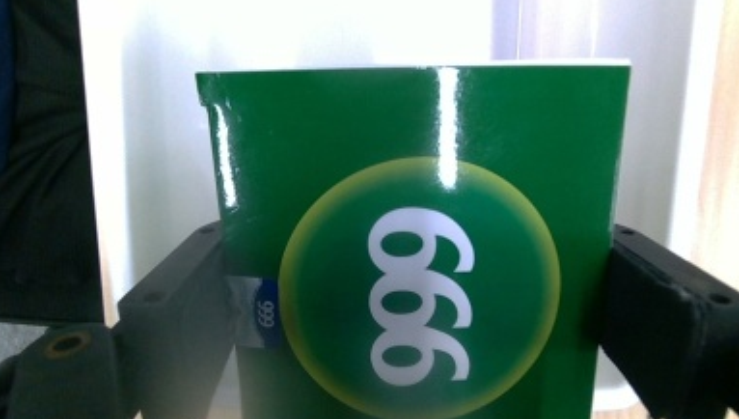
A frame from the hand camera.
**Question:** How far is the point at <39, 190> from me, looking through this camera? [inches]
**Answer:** Roughly 12.7 inches.

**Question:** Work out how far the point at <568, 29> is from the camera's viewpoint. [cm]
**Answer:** The depth is 24.0 centimetres.

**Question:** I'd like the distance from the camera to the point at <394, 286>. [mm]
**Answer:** It's 78 millimetres away.

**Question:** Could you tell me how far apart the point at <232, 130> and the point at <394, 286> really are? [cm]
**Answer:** 4.1 centimetres or so.

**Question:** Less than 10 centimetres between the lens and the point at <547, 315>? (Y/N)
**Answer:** Y.

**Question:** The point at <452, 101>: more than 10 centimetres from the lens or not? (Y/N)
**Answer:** N.

